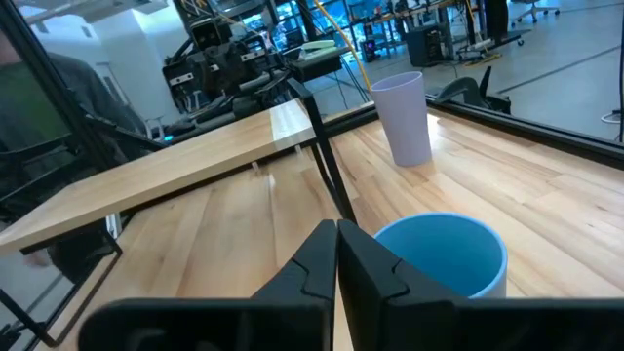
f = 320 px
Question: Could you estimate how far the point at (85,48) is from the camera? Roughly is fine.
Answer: 321 cm

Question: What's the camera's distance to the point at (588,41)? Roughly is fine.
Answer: 289 cm

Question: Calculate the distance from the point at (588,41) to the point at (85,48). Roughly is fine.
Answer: 489 cm

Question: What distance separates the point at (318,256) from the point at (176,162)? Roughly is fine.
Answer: 38 cm

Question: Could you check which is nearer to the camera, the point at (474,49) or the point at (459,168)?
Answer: the point at (459,168)

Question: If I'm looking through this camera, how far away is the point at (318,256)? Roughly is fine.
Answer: 8 cm

